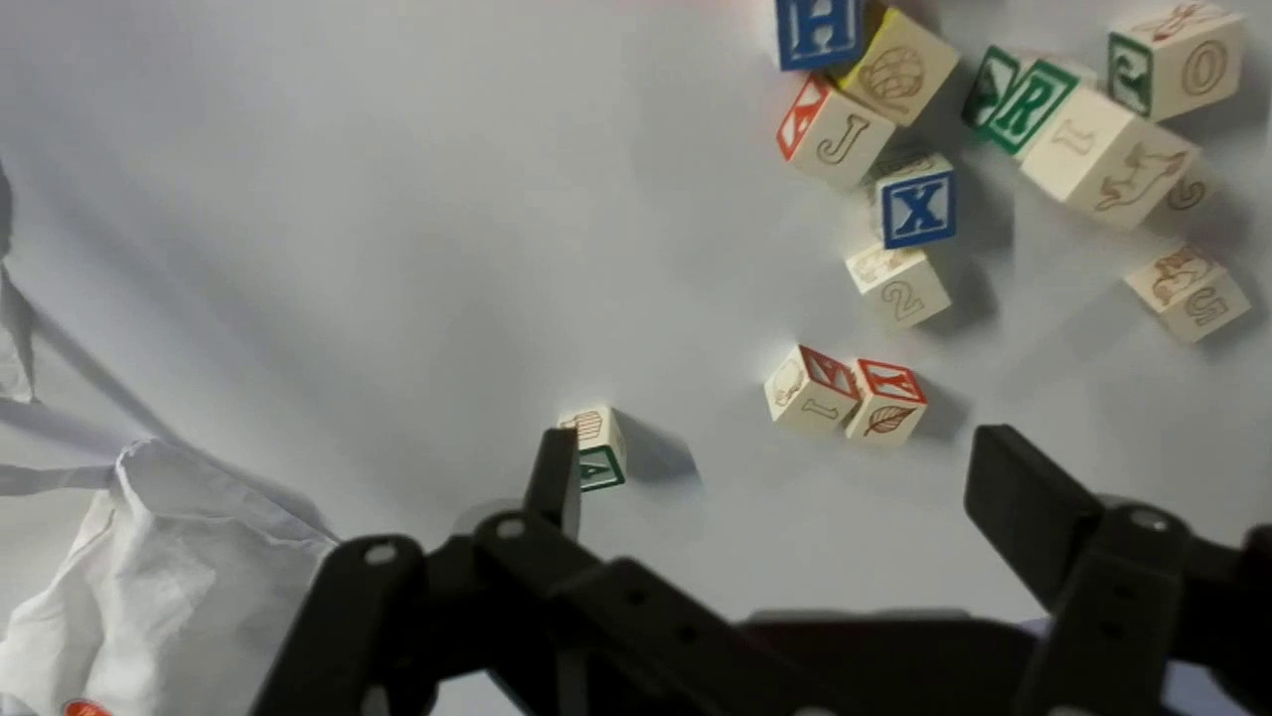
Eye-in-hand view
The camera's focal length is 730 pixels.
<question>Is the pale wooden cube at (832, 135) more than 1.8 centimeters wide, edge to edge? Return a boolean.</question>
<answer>true</answer>
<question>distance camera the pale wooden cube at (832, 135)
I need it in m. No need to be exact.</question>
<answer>0.27 meters</answer>
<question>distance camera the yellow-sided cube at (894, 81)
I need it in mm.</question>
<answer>257 millimeters</answer>
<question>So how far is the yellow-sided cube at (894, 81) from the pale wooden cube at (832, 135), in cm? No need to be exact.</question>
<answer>3 centimeters</answer>
